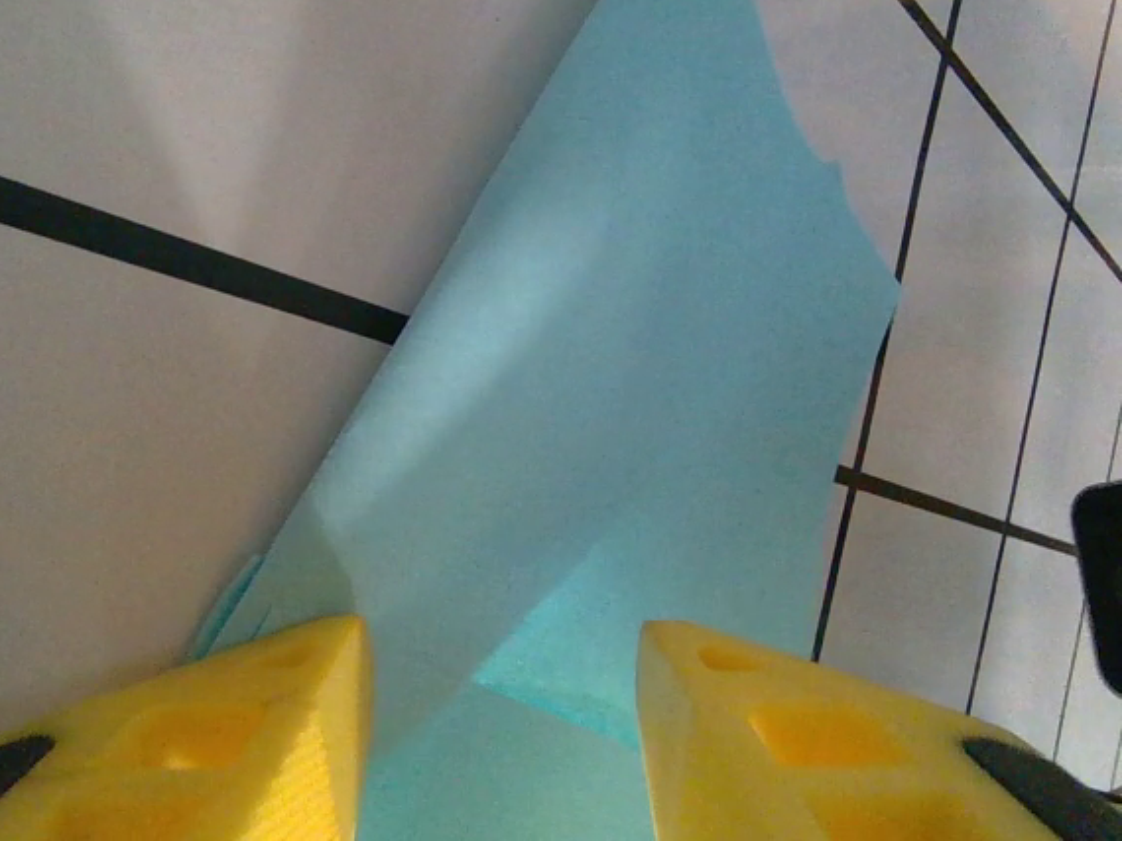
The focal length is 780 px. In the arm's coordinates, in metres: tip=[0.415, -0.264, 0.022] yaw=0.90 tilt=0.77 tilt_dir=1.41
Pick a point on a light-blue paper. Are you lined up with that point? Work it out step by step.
Light-blue paper: at (591, 446)
Going straight down, the gripper lands at: (448, 627)
Gap right in the image ≈ 0.025 m
Gap up in the image ≈ 0.021 m
Image right, in the arm's axes = (cos(yaw), sin(yaw)) = (cos(0.90), sin(0.90)) = (0.622, 0.783)
Image up, in the arm's axes = (-sin(yaw), cos(yaw)) = (-0.783, 0.622)
Move = gap right × image right + gap up × image up = 0.025 × (0.622, 0.783) + 0.021 × (-0.783, 0.622) = (-0.001, 0.033) m
Goal = tip + move = (0.415, -0.264) + (-0.001, 0.033) = (0.414, -0.231) m
Distance to move = √((-0.001)² + 0.033²) = 0.033 m
Lined up (within 0.02 m)? 0.033 ≥ 0.02, so no
